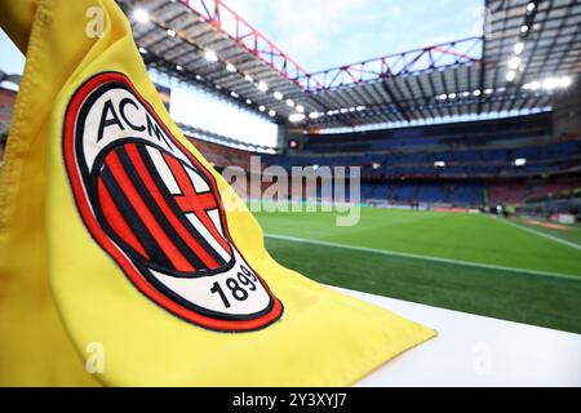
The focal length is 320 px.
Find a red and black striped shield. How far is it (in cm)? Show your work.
Location: (159, 209)
Endpoints: (76, 93), (242, 328)
Span in pixels = sqrt((242 - 76)^2 + (328 - 93)^2) = 288 px
Physical span: about 22.0 cm
Distance = focal length * physical span / span in pixels = 320 * 22.0 / 288 = 24.4 cm
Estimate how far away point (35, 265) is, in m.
0.214
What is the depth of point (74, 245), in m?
0.196
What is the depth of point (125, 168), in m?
0.249
